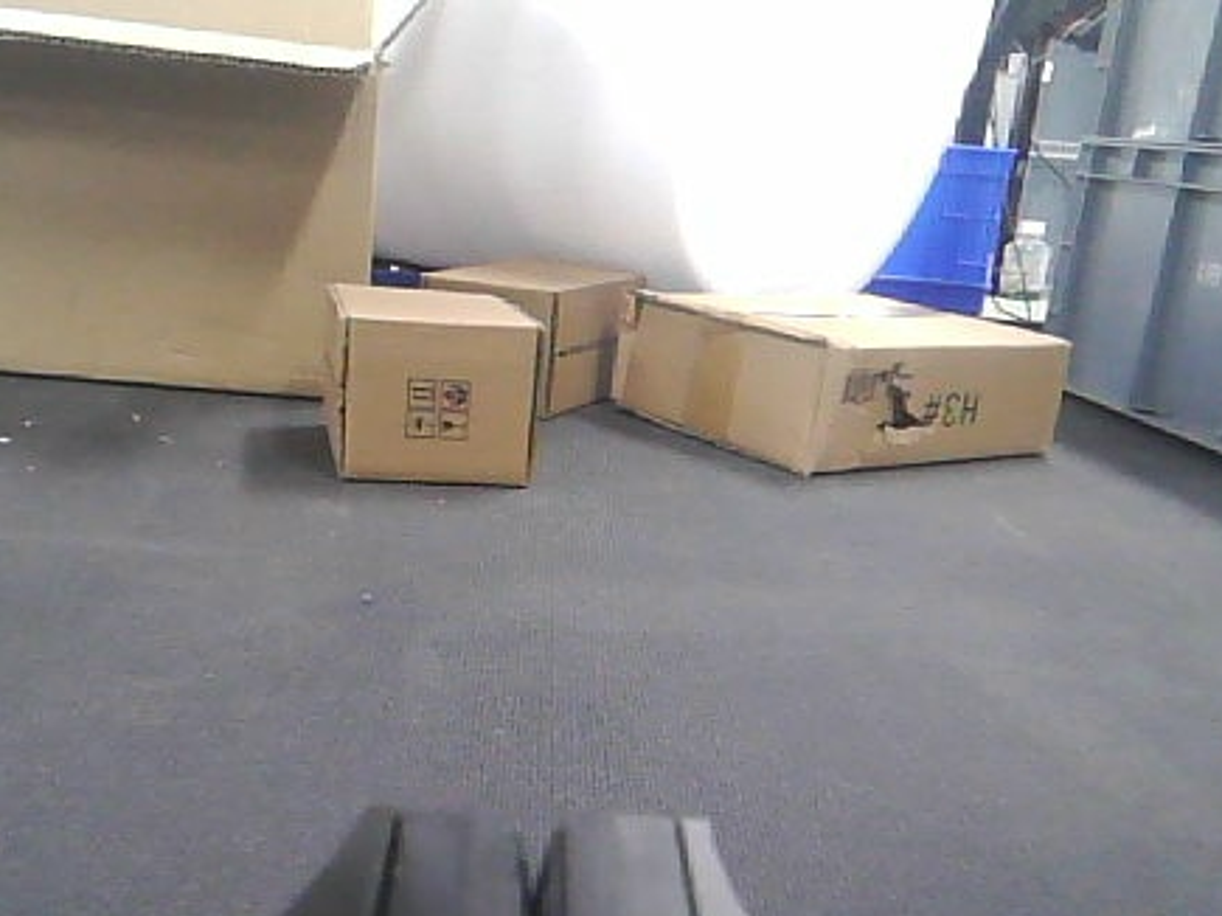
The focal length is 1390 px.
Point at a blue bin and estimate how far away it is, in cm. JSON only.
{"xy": [945, 259], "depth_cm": 148.8}
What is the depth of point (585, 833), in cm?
11.0
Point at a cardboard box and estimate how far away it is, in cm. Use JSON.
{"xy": [802, 380], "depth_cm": 90.5}
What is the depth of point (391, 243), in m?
1.197
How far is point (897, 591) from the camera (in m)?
0.697
